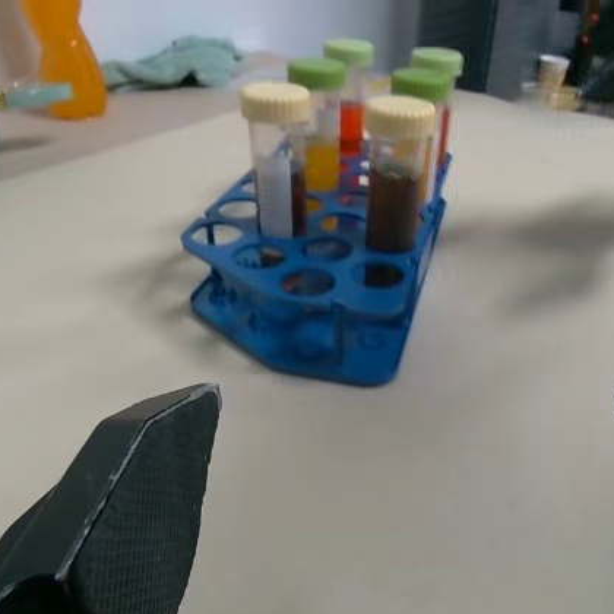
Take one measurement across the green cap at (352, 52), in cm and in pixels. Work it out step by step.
Actual size ≈ 3.2 cm
Opposite edges: (325, 52), (373, 52)
Size in pixels = 373 - 325 = 48 px
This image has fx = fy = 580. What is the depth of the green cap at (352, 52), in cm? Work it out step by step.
Depth = focal length * actual size / size in pixels = 580 * 3.2 / 48 = 38.7 cm
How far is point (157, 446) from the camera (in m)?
0.076
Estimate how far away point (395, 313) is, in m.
0.261
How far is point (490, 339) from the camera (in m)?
0.320
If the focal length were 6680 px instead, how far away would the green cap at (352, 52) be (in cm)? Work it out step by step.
Depth = focal length * actual size / size in pixels = 6680 * 3.2 / 48 = 445.3 cm
